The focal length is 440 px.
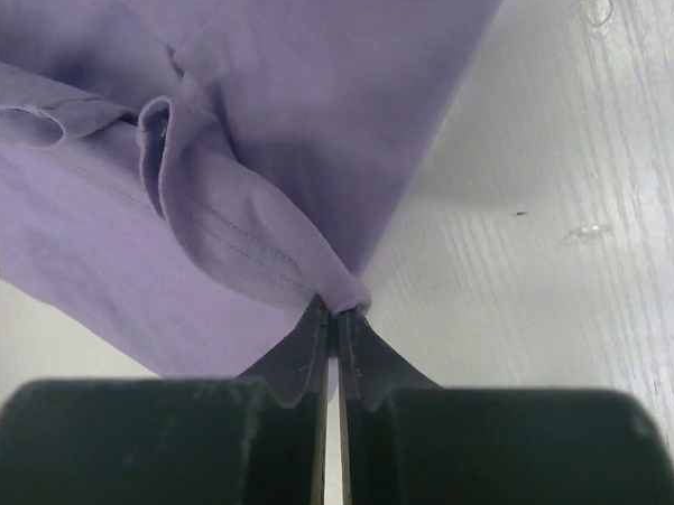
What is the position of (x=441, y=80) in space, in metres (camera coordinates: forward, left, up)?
(0.156, -0.038, 0.063)

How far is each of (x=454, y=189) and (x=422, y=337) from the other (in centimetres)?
7.5

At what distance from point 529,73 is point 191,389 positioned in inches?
6.35

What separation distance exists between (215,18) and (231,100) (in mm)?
34

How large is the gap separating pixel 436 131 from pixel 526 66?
0.123 feet

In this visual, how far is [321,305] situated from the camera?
130 mm

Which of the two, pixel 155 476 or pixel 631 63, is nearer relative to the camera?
pixel 155 476

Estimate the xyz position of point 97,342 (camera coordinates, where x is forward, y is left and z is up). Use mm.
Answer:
(342, 191, -72)

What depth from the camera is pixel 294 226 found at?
0.15m

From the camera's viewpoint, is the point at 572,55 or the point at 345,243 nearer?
the point at 572,55

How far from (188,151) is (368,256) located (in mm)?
86

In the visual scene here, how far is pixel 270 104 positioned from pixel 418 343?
13.0cm

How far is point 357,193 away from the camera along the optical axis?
18.3 cm

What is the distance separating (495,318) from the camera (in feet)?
0.63

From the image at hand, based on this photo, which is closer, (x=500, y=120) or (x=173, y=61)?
(x=500, y=120)

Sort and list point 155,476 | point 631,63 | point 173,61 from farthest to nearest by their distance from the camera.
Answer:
point 173,61
point 631,63
point 155,476

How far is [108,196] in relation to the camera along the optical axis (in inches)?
9.06

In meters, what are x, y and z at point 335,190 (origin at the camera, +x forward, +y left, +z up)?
(0.184, 0.000, 0.026)

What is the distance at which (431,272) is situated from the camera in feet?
0.65

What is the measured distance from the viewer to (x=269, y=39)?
174 millimetres

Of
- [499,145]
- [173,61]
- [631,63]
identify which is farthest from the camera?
[173,61]

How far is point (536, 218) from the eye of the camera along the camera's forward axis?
0.17 meters

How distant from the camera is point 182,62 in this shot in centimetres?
19.3
